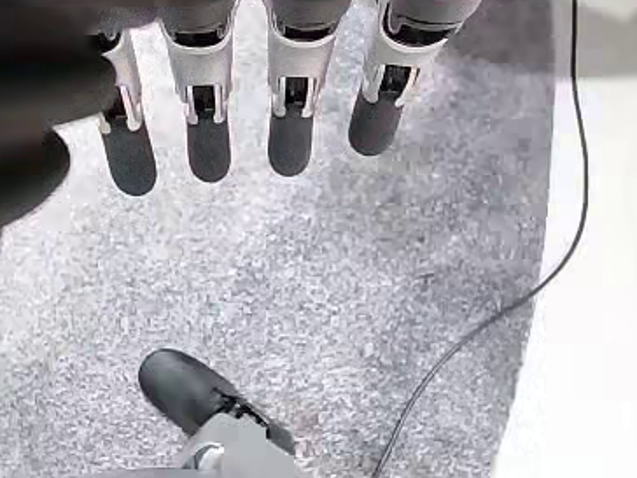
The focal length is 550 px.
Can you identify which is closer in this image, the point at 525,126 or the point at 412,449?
the point at 412,449

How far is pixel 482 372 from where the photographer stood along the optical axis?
679mm

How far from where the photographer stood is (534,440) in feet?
2.186

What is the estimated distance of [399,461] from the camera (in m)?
0.619

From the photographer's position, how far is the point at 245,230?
0.684 m

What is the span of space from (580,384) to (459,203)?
26.2 cm

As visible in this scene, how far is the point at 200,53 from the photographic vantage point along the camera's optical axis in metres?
0.141

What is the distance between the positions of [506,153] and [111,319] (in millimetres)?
561

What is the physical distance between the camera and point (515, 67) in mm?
853

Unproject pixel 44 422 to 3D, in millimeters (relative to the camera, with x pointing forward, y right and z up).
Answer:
(555, -299, -202)

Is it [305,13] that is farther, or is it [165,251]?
[165,251]

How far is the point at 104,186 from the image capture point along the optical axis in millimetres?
670

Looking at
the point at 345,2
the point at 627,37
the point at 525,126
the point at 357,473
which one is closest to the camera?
the point at 345,2

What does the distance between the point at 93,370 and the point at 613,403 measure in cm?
61.9

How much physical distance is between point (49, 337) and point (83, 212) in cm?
15.9

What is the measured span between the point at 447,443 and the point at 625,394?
23.7 cm

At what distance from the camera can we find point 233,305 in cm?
64.5

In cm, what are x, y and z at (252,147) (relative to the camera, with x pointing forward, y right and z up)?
(73.0, -8.6, 11.8)

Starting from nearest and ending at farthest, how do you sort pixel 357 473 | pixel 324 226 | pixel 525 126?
pixel 357 473
pixel 324 226
pixel 525 126

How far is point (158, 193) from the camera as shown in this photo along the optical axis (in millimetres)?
680

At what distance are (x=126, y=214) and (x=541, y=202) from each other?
0.536 meters

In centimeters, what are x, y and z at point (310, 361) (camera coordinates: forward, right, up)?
(63.7, -0.8, -14.5)

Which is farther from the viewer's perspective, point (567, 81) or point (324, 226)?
point (567, 81)
